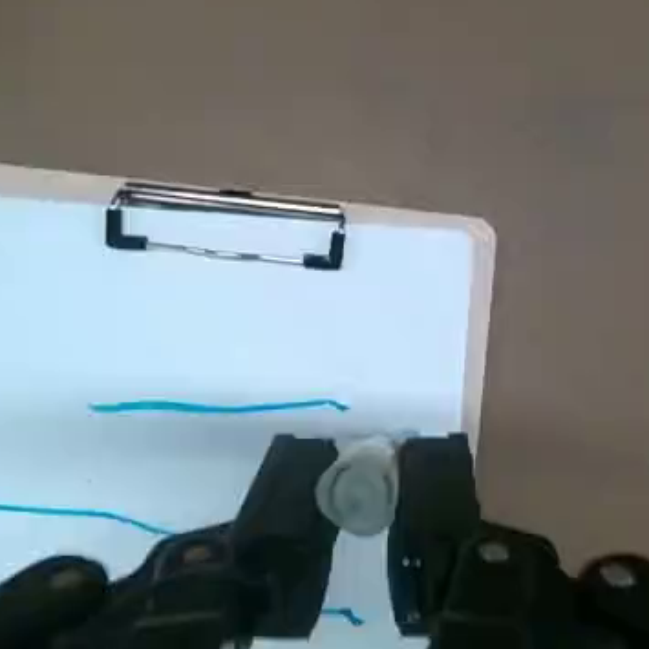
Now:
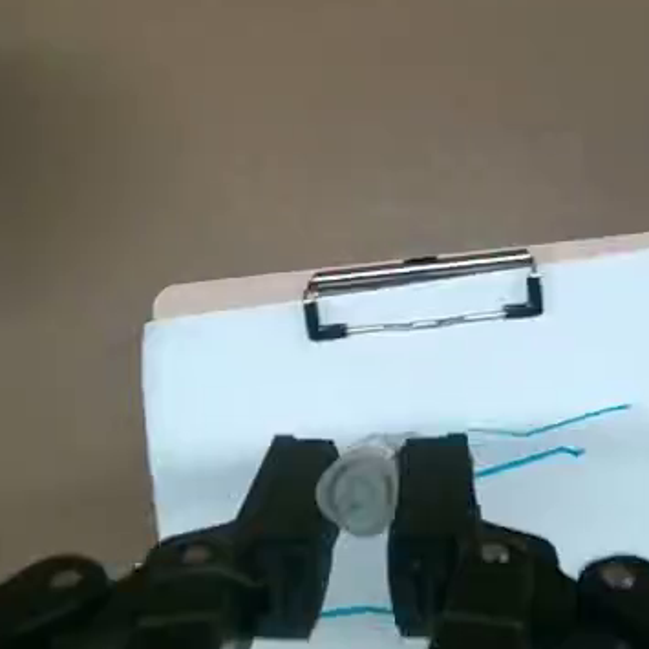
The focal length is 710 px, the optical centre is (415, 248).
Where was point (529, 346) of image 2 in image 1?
[321, 298]
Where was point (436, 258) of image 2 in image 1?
[250, 194]
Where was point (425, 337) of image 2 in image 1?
[221, 267]
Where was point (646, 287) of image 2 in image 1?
[445, 267]
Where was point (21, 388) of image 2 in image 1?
out of view
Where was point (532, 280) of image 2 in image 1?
[337, 236]
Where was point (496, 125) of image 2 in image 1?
[342, 79]
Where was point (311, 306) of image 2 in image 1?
[115, 213]
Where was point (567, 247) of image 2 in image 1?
[381, 213]
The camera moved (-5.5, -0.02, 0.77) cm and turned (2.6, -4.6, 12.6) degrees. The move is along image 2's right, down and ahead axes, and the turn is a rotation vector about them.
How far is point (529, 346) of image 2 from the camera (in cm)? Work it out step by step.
Same point in image 1: (321, 298)
Lens distortion: small
With the camera's turn undone = (321, 298) rotated by (-2.6, 4.6, -12.6) degrees = (394, 343)
Disparity in x = 394 − 529 = -135 px
Pixels from centre = 394 − 415 = -21 px
Depth = (focal length × move right − pixels from centre × move ahead) / disparity = (710 × (-5.5) − (-21) × 0.77) / (-135) = (-3905 − (-16.17)) / (-135) = -3888.83 / (-135) = 28.8 cm
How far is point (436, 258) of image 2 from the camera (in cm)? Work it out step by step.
Same point in image 1: (250, 194)
Lens distortion: small
With the camera's turn undone = (250, 194) rotated by (-2.6, 4.6, -12.6) degrees = (305, 257)
Disparity in x = 305 − 436 = -131 px
Pixels from centre = 305 − 415 = -110 px
Depth = (focal length × move right − pixels from centre × move ahead) / disparity = (710 × (-5.5) − (-110) × 0.77) / (-131) = (-3905 − (-84.7)) / (-131) = -3820.3 / (-131) = 29.2 cm
